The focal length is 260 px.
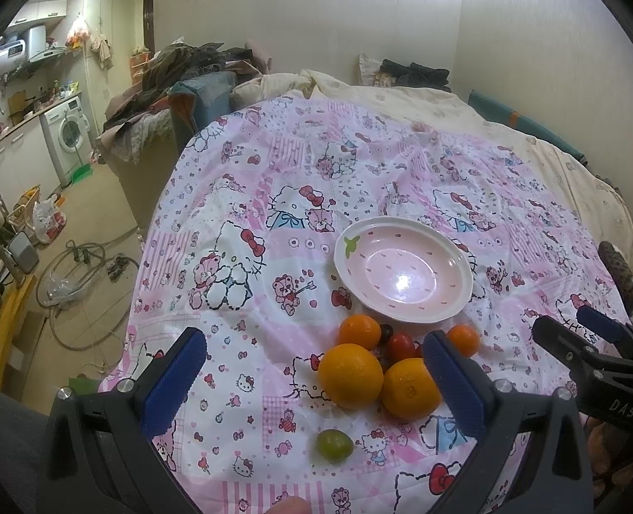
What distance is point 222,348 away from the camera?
0.233m

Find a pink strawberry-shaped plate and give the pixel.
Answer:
(404, 310)

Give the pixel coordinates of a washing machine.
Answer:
[68, 135]

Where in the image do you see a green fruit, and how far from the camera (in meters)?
[333,445], 0.167 meters

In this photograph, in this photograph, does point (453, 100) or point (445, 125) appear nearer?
point (445, 125)

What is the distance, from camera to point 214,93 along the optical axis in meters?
0.482

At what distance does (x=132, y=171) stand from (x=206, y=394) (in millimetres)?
807

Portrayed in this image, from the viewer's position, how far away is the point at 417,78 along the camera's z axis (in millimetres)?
1227

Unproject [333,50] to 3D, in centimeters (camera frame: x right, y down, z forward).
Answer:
(11.2, -131.1, 123.4)

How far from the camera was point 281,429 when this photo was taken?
0.615ft

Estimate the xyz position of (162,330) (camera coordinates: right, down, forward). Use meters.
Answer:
(-0.173, 0.082, 0.243)

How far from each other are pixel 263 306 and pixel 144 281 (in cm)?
19.8

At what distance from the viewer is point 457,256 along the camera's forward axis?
348 millimetres

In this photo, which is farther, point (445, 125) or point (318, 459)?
point (445, 125)

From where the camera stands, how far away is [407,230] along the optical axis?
0.396 meters

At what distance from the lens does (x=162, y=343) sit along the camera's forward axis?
0.762 ft

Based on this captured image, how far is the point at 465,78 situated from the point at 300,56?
44.76 inches

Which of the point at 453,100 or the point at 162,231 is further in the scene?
the point at 453,100

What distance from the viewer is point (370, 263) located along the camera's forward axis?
1.185ft

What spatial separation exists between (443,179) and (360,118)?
369mm
